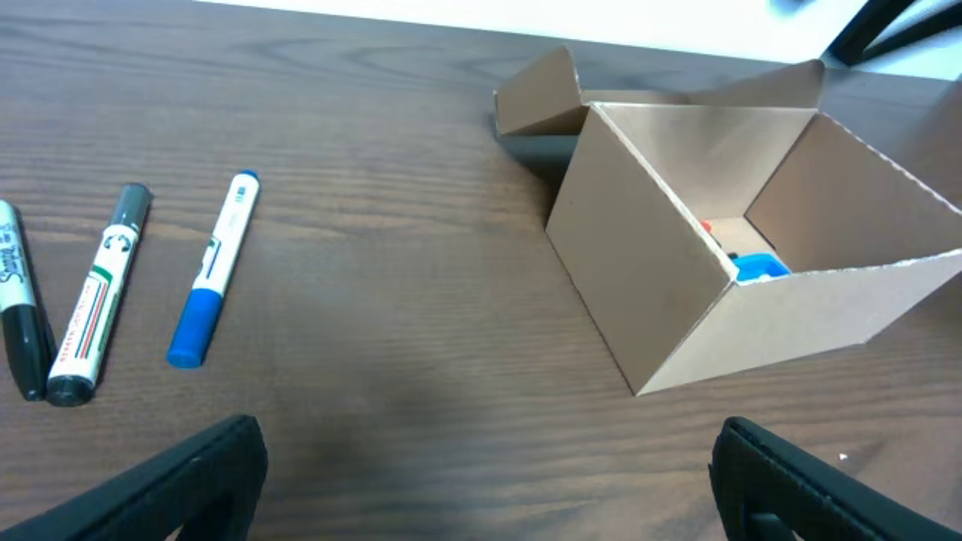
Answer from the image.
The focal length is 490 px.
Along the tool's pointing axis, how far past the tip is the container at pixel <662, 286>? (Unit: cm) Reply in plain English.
Approx. 13.8 cm.
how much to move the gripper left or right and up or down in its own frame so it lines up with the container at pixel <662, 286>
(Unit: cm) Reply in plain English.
Shift 8.6 cm to the right and 3.8 cm down.
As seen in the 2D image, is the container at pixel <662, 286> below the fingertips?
No.
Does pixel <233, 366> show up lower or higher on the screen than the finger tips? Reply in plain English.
Pixel <233, 366> is higher in the shot.
